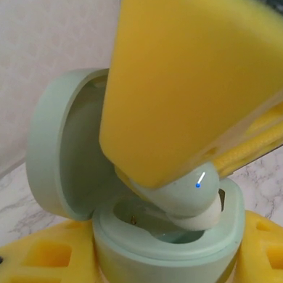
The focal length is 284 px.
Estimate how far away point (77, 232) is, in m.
0.070
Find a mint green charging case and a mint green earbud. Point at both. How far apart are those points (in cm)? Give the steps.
Mint green charging case: at (168, 248), depth ≈ 5.9 cm
Mint green earbud: at (186, 190), depth ≈ 5.5 cm
Gap across the image ≈ 1.3 cm
Depth gap = 5.9 - 5.5 = 0.4 cm
Straight-line distance = √(gap across the image² + depth gap²) = √(1.3² + 0.4²) = 1.4 cm
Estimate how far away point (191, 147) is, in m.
0.045
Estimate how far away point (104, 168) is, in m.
0.091
